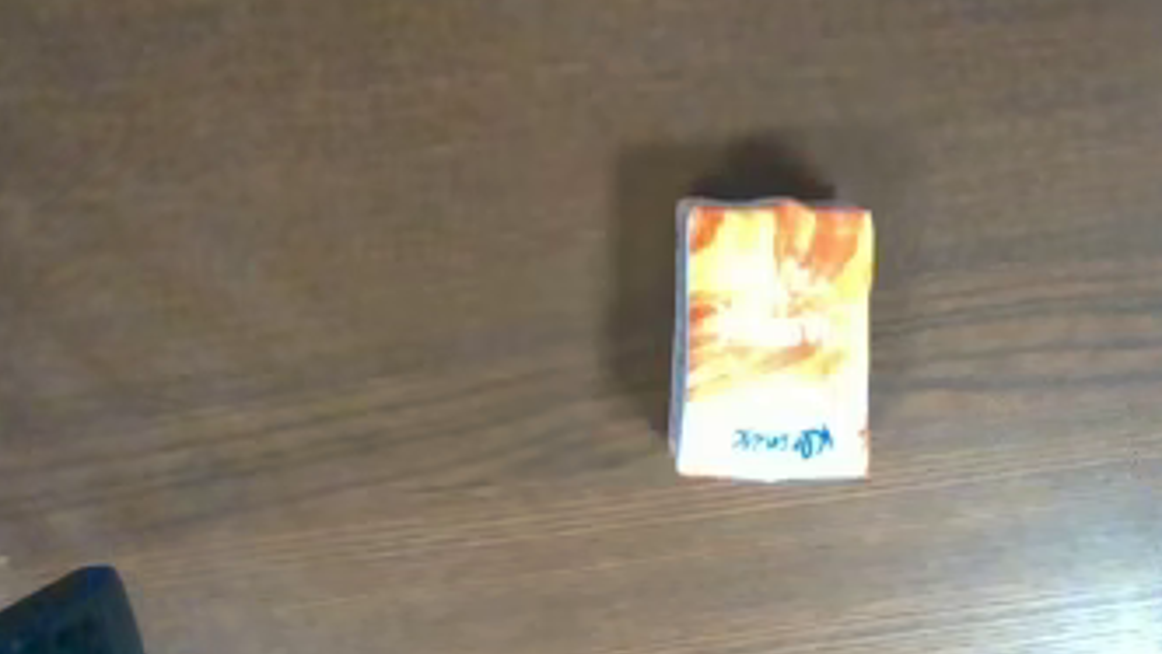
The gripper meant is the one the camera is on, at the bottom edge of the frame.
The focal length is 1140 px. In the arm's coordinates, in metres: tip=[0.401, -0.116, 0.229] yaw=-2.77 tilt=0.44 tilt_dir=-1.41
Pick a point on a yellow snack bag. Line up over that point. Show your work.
Yellow snack bag: at (778, 257)
Spot straight below the gripper: (624, 317)
Offset right in the image ≈ 0.041 m
Offset up in the image ≈ 0.019 m
Image right, in the arm's axes = (cos(yaw), sin(yaw)) = (cos(-2.77), sin(-2.77)) = (-0.932, -0.363)
Image up, in the arm's axes = (-sin(yaw), cos(yaw)) = (0.363, -0.932)
Move = offset right × image right + offset up × image up = 0.041 × (-0.932, -0.363) + 0.019 × (0.363, -0.932) = (-0.031, -0.033) m
Target = tip + move = (0.401, -0.116) + (-0.031, -0.033) = (0.370, -0.149) m
Length of the move = √((-0.031)² + (-0.033)²) = 0.045 m
Lined up before moving (within 0.02 m)? 0.045 ≥ 0.02, so no
